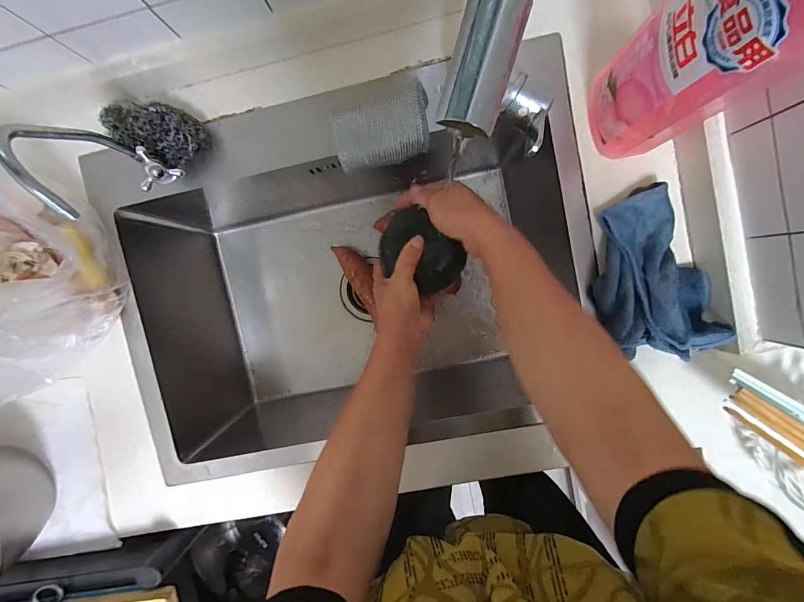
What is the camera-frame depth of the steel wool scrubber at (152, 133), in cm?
39.8
